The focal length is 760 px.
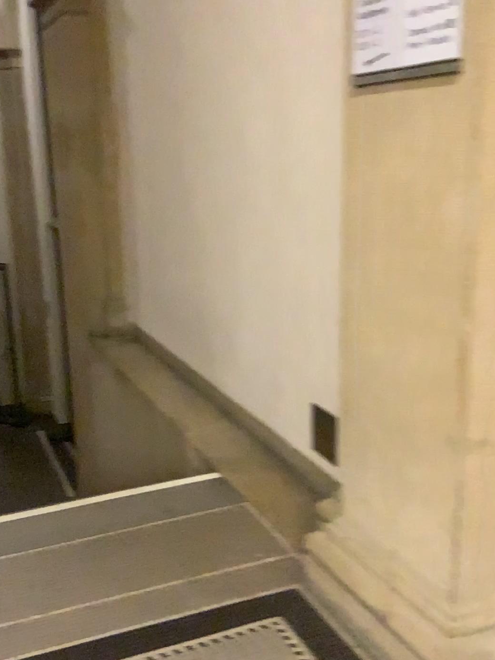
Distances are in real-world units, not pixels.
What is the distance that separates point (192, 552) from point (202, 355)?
66.6 inches

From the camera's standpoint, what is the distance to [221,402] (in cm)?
420

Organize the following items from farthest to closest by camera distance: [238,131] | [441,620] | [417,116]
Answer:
[238,131] → [441,620] → [417,116]

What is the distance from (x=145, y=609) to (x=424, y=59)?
1801mm

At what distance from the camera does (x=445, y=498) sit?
195 cm

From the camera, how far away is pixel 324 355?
294cm

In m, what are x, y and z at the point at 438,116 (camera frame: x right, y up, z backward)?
(0.44, 0.49, -1.77)

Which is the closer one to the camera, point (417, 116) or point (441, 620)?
point (417, 116)

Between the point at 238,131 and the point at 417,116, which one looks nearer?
the point at 417,116

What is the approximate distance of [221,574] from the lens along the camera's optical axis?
2600mm

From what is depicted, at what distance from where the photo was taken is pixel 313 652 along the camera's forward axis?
7.26 ft

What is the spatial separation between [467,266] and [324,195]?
114 cm

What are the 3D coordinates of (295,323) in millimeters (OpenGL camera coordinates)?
(202, 26, -3198)

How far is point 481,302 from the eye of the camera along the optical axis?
1.81 metres

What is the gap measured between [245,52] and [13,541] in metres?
2.24

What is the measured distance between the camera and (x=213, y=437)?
12.6ft

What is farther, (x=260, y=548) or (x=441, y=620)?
(x=260, y=548)

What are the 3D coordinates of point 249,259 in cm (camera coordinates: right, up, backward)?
(1, 33, -355)

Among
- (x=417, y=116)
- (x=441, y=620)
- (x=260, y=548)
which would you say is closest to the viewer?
(x=417, y=116)

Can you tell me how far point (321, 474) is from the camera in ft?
10.4

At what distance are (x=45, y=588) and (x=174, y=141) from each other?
2.65 meters

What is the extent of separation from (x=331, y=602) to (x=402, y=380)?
78cm

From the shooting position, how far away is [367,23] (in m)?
1.95
